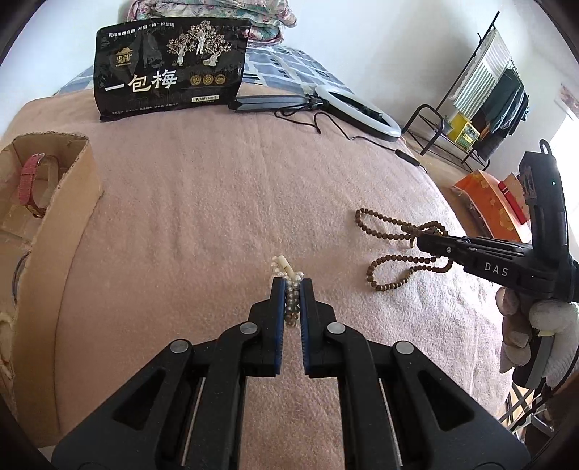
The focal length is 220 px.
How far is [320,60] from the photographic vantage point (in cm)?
126.8

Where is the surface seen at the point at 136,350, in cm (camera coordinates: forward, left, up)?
(10.9, 10.6, -8.4)

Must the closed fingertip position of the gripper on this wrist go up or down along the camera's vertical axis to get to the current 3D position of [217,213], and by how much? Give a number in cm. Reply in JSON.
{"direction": "up", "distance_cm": 4.8}

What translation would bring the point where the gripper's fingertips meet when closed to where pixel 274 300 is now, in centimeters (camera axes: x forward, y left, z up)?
(-3.2, 0.7, 0.2)

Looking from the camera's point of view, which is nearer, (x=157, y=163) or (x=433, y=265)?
(x=157, y=163)

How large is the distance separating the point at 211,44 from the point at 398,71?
1.859 meters

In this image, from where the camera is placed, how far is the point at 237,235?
0.192m

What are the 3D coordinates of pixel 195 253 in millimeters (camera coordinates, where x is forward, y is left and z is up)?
(168, 76, -21)

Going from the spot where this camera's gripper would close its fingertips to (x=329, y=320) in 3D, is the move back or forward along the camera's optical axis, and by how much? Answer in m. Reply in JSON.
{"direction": "back", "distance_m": 0.044}

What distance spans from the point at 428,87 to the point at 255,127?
2.150 meters

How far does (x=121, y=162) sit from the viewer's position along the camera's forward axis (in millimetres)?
190

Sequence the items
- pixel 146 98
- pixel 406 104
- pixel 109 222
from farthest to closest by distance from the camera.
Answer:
pixel 406 104 > pixel 146 98 > pixel 109 222

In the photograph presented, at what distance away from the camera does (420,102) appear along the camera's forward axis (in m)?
1.634

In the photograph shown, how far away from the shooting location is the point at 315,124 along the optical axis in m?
0.381

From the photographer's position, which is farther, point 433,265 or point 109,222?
point 433,265

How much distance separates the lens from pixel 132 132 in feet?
0.730

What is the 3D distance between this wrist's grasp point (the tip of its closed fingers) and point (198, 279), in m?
0.075

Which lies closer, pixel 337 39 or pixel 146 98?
pixel 146 98

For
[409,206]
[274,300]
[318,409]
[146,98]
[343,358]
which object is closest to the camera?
[343,358]

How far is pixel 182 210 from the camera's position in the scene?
18.7 cm

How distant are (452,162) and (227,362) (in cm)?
271.6

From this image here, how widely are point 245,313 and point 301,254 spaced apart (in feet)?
0.249

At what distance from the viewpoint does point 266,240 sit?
0.651 feet

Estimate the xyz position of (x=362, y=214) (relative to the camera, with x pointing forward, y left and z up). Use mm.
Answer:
(266, -90, 16)

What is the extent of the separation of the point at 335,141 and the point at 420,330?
0.318 metres

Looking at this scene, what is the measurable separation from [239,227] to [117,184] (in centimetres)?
14.0

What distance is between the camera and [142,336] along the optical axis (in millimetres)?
116
